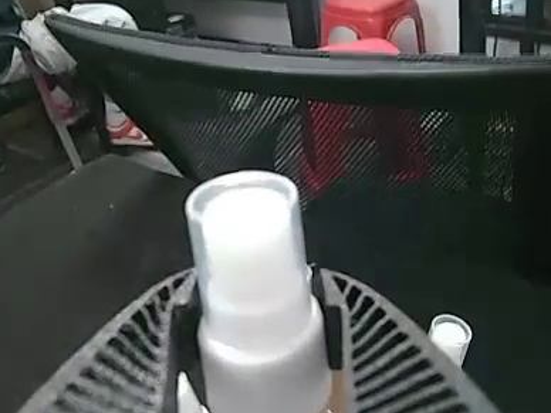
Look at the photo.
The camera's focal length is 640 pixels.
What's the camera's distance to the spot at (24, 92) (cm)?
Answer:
172
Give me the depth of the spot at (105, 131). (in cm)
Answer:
189
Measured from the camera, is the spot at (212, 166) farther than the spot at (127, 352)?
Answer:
yes
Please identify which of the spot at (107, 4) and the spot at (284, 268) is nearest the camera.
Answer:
spot at (284, 268)
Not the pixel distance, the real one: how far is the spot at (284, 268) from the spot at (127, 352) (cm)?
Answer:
3
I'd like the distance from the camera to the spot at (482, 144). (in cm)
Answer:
42
